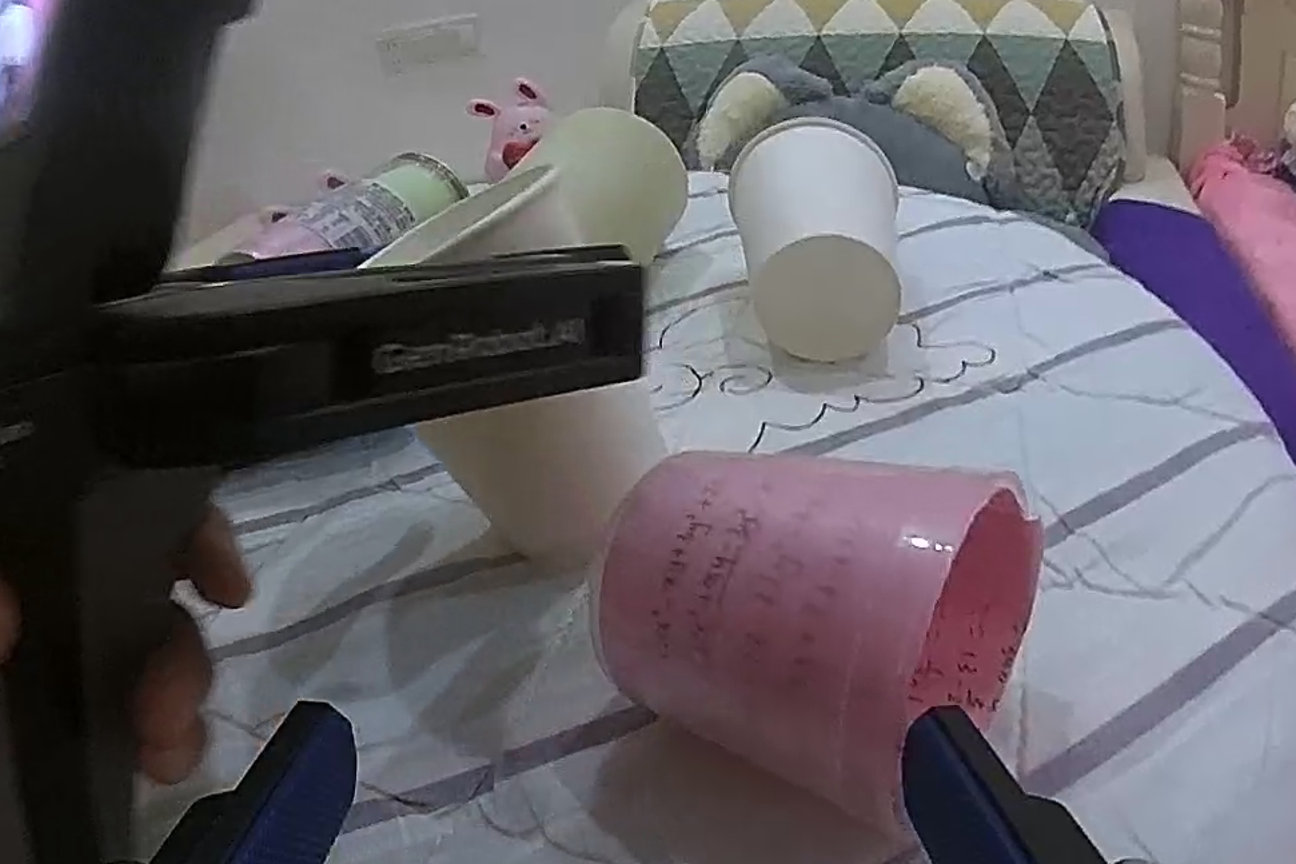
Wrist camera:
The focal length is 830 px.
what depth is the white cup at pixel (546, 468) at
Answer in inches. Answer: Approx. 7.8 inches.
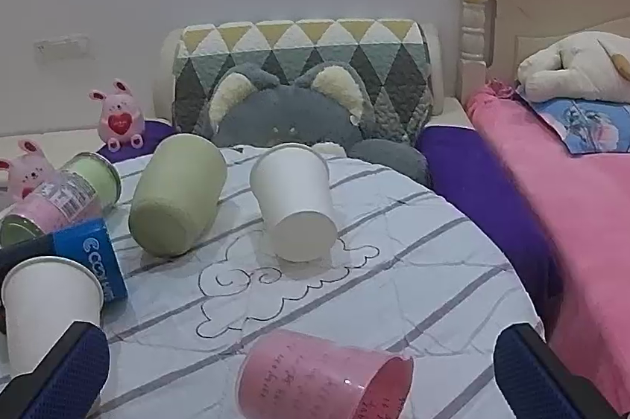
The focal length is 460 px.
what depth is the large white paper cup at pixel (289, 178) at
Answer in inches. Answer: Approx. 14.7 inches.
